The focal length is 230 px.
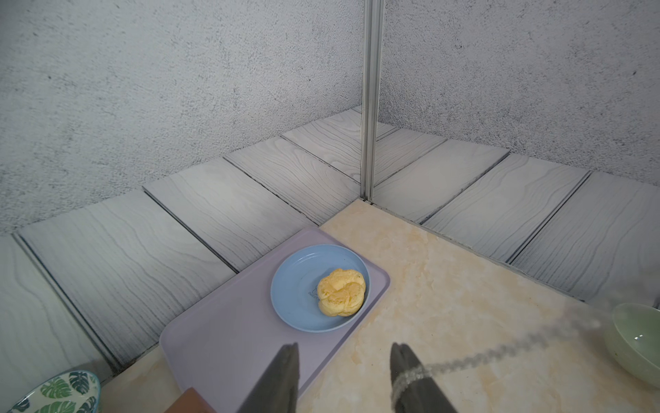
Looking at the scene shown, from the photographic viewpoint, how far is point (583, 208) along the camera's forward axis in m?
0.557

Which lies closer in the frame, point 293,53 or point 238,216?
point 238,216

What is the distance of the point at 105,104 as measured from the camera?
0.452 m

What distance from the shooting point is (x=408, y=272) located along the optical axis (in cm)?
50.0

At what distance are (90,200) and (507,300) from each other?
2.917ft

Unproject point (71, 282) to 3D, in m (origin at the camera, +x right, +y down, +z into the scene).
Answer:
(-0.459, 0.101, 0.397)

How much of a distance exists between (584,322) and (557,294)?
0.179 ft

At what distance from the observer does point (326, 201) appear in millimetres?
660

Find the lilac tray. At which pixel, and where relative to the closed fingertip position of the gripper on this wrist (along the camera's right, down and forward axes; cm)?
[214, 339], offset (-21.3, 14.4, 30.1)

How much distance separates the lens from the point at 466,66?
703 millimetres

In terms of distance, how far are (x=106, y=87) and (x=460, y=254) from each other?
0.792 m

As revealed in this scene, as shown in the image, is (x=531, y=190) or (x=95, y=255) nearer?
(x=95, y=255)

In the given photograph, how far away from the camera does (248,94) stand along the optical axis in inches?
26.86

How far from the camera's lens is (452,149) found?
0.726m

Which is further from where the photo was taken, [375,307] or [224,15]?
[224,15]

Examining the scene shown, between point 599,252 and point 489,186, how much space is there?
25.0 cm

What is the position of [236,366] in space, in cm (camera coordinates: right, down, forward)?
(-16.2, 21.9, 36.7)

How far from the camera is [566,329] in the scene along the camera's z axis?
15.92 inches
